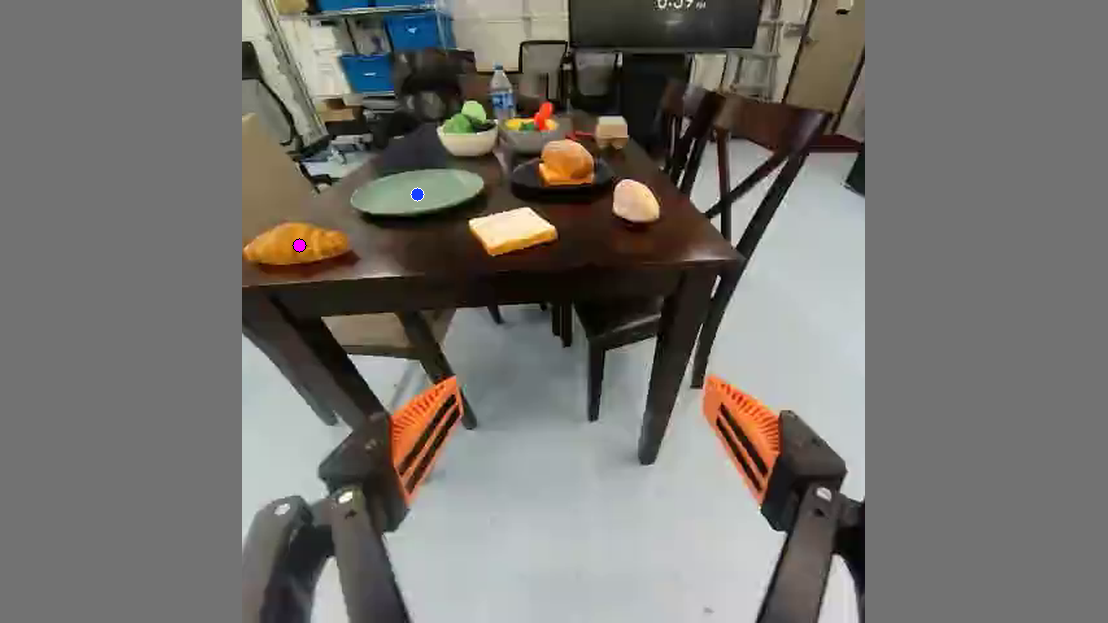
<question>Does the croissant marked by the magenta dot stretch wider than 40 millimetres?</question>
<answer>Yes.</answer>
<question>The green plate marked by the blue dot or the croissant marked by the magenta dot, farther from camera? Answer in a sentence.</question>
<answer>The green plate is further away.</answer>
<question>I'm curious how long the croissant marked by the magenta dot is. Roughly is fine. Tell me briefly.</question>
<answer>Somewhere around 146 millimetres.</answer>
